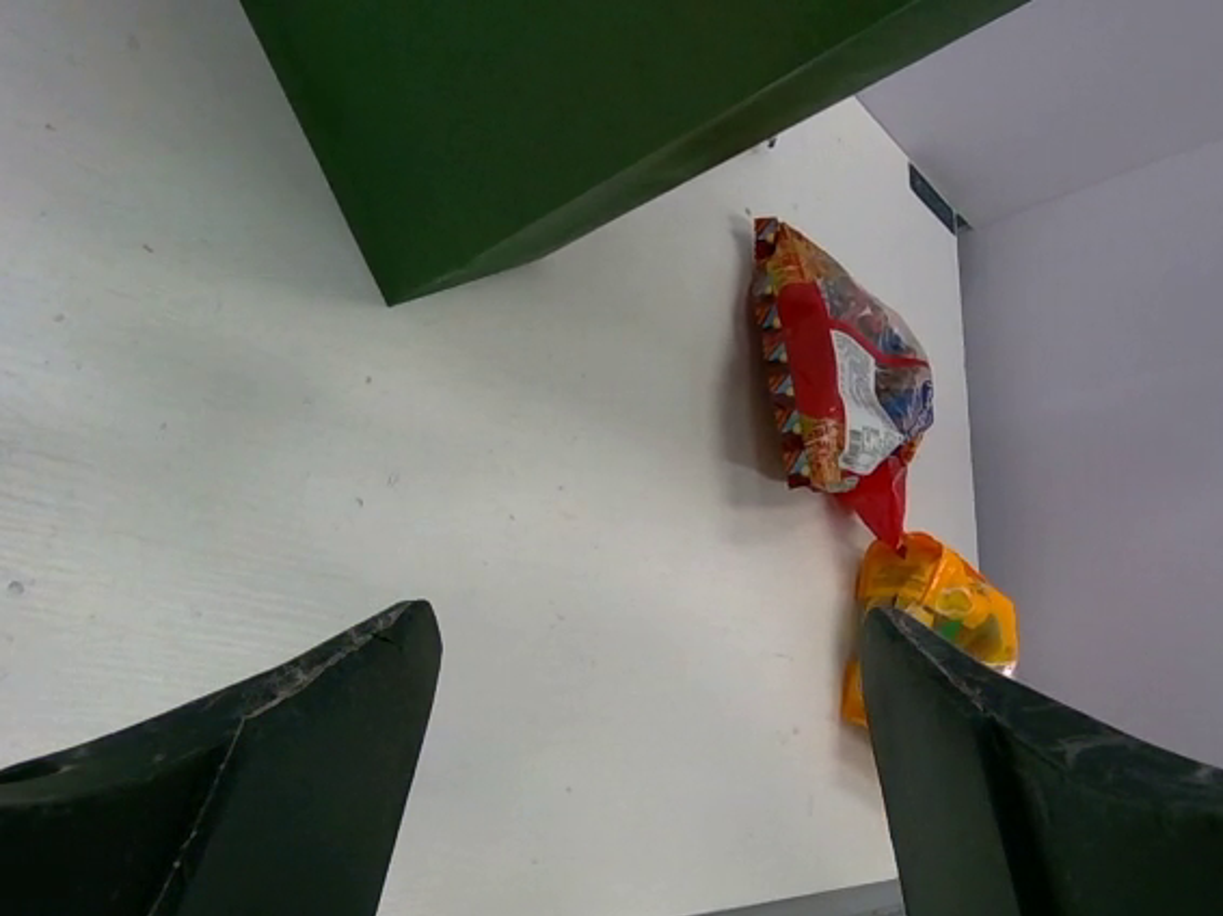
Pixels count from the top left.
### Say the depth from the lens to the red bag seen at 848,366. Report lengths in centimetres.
57 centimetres from the camera.

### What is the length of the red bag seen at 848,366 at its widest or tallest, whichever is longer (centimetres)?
Around 22 centimetres, longest side.

